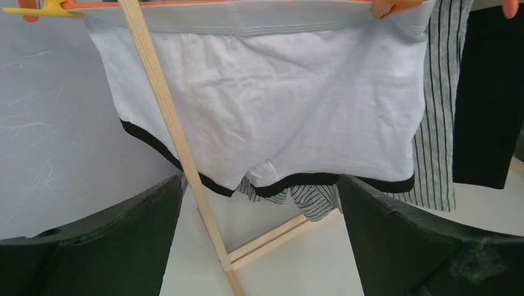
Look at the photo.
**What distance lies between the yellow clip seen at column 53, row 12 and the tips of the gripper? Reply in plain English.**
The yellow clip seen at column 53, row 12 is 0.254 m away.

